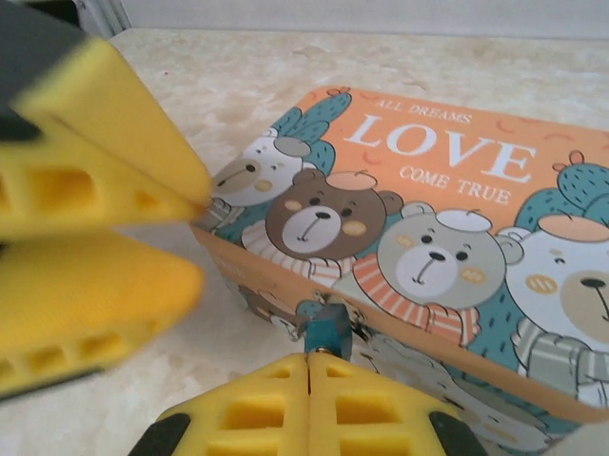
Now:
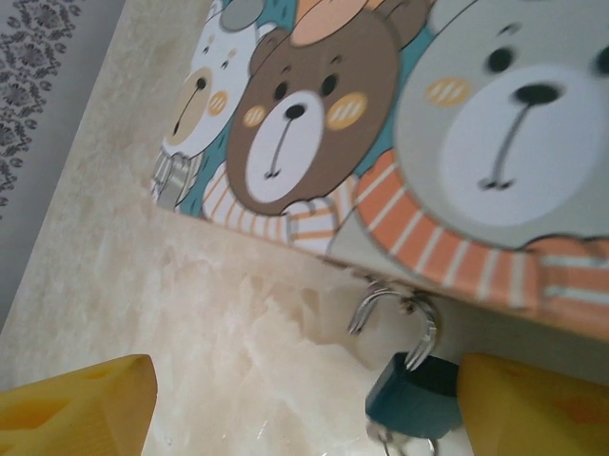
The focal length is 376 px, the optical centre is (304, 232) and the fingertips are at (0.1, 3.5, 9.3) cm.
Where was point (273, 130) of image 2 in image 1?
[306, 218]
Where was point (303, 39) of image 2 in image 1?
[334, 184]
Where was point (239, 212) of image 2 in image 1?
[273, 250]
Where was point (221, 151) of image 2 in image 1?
[262, 213]
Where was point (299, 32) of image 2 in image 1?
[332, 179]
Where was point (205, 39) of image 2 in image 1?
[258, 145]
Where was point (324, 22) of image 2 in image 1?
[348, 183]
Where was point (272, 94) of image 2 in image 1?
[308, 200]
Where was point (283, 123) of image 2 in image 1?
[314, 217]
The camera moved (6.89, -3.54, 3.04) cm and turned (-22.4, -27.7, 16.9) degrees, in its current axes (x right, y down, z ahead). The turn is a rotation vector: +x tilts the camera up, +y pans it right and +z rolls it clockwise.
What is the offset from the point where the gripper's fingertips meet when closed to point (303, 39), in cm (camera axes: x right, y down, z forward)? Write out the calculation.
Match in image 1: (334, 184)
Lens distortion: small
Corrected for the turn = (334, 184) rotated by (22.4, 27.7, -16.9) degrees = (514, -52)
Parallax in x = 514 - 303 = 211 px
Pixels from centre = 514 - 304 = 210 px
Depth = (focal length * move right - pixels from centre * move ahead) / parallax = (376 * 6.89 - 210 * 3.04) / 211 = (2590.64 - 638.4) / 211 = 1952.24 / 211 = 9.3 cm
Right of the camera = (x - centre x) * depth / focal length = (303 - 304) * 9.3 / 376 = 0.0 cm
Down from the camera = (y - centre y) * depth / focal length = (39 - 232) * 9.3 / 376 = -4.8 cm
Offset = (right, down, depth) - fingertips = (0.0, -4.8, 9.3) - (0.1, 3.5, 9.3) = (-0.1, -8.3, 0.0) cm
Between the fingers? no
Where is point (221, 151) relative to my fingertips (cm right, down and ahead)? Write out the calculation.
Match in image 1: (262, 213)
Lens distortion: small
Corrected for the turn = (262, 213) rotated by (22.4, 27.7, -16.9) degrees = (426, 33)
Parallax in x = 426 - 221 = 205 px
Pixels from centre = 426 - 304 = 122 px
Depth = (focal length * move right - pixels from centre * move ahead) / parallax = (376 * 6.89 - 122 * 3.04) / 205 = (2590.64 - 370.88) / 205 = 2219.76 / 205 = 10.8 cm
Right of the camera = (x - centre x) * depth / focal length = (221 - 304) * 10.8 / 376 = -2.4 cm
Down from the camera = (y - centre y) * depth / focal length = (151 - 232) * 10.8 / 376 = -2.3 cm
Offset = (right, down, depth) - fingertips = (-2.4, -2.3, 10.8) - (0.1, 3.5, 9.3) = (-2.5, -5.8, 1.5) cm
Between the fingers? no
